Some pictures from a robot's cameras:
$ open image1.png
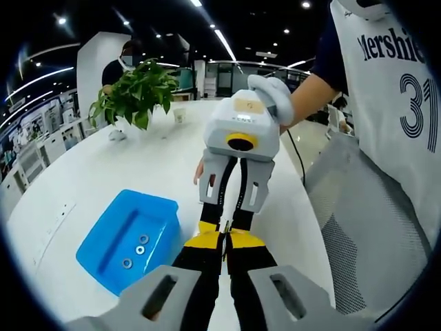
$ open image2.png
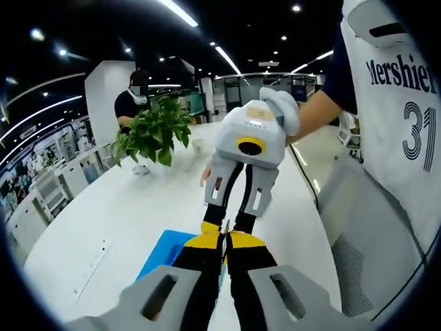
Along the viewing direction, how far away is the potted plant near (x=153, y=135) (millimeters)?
482 mm

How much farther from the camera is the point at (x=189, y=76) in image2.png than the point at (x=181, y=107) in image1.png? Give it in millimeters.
410 mm

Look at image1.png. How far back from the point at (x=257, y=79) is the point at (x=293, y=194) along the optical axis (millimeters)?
179 mm

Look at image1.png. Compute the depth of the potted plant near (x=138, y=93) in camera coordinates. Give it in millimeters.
374 mm

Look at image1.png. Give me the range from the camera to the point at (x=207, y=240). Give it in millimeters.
95 mm

